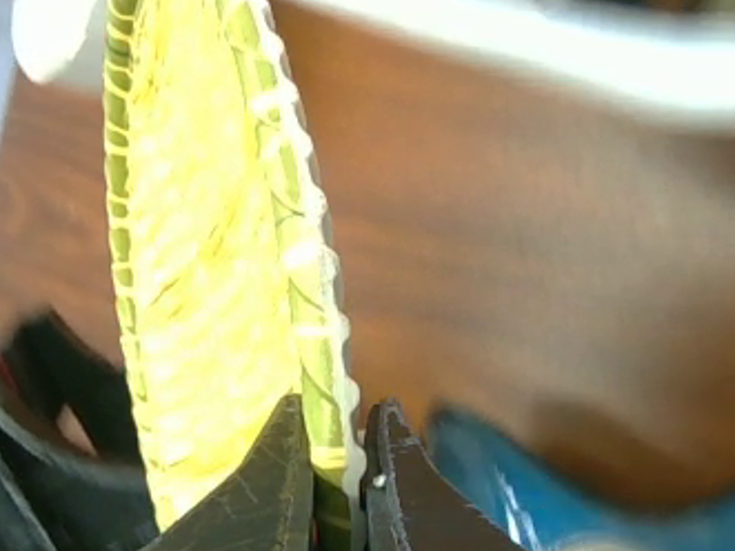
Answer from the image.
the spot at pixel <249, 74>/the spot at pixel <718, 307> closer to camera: spot at pixel <249, 74>
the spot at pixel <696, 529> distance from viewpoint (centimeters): 24.7
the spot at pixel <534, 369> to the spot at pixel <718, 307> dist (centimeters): 7.5
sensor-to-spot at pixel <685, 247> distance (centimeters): 29.9
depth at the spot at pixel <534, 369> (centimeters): 33.5
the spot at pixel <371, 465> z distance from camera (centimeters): 11.0
